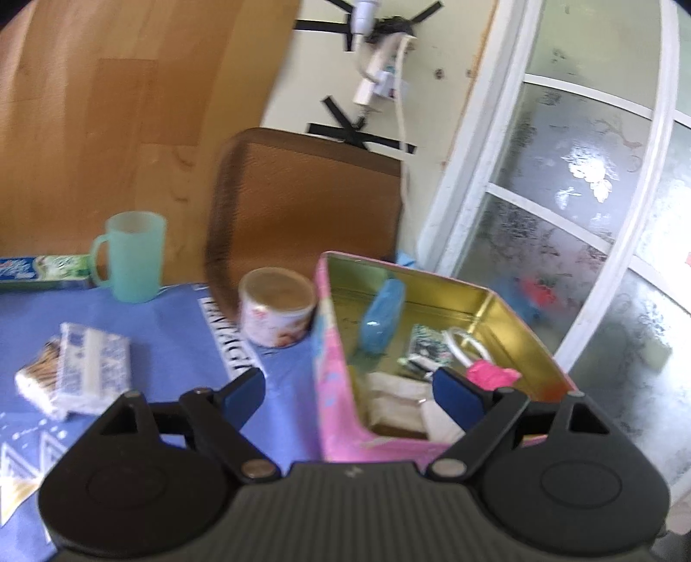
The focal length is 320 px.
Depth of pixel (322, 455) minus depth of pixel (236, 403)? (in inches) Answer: Approx. 5.0 inches.
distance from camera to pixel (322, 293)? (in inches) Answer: Approx. 13.8 inches.
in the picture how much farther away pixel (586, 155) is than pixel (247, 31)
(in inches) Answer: Approx. 4.8 inches.
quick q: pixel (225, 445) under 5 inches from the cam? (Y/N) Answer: Y.
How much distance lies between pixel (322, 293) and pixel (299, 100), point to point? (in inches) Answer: Approx. 12.4 inches.
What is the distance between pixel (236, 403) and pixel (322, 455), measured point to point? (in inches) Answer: Approx. 6.1 inches.
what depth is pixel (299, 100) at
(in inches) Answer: Approx. 16.9 inches.
